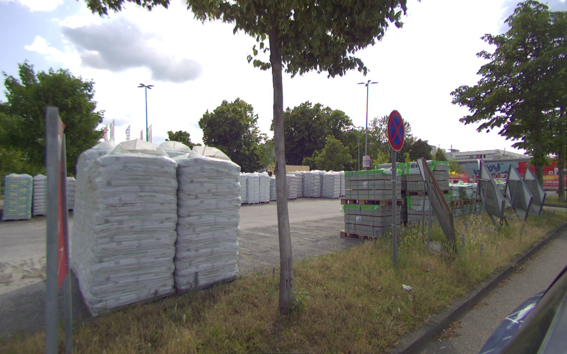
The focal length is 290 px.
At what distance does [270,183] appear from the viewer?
19096 mm

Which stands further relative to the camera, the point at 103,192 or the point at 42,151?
the point at 42,151

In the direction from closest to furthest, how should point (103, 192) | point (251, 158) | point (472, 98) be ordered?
point (103, 192)
point (472, 98)
point (251, 158)

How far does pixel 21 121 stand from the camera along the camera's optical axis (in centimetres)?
1361

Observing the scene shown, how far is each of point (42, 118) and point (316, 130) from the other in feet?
214

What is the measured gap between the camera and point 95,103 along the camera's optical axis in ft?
57.4

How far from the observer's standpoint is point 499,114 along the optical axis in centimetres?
1255

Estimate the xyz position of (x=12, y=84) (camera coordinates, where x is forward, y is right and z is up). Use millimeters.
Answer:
(13211, -12041, 3857)

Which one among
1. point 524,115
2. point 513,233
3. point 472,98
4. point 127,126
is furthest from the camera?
point 127,126

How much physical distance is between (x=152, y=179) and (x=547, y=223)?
10.4 meters

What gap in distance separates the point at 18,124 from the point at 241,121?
5427 cm

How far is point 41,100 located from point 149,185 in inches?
583

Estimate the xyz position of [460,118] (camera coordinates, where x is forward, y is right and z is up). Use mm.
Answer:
(12046, 7427, 2179)

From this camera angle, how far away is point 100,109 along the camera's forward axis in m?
17.6

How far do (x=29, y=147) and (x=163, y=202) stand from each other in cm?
1581

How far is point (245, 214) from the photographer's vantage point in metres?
13.3

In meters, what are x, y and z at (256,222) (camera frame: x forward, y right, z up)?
(10.49, -0.83, -1.69)

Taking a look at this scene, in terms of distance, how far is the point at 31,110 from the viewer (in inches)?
547

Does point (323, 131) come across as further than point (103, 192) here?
Yes

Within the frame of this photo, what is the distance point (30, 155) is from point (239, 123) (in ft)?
179

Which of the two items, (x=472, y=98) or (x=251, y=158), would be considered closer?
(x=472, y=98)

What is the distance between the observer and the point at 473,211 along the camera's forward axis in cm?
904

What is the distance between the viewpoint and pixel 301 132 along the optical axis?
75905mm
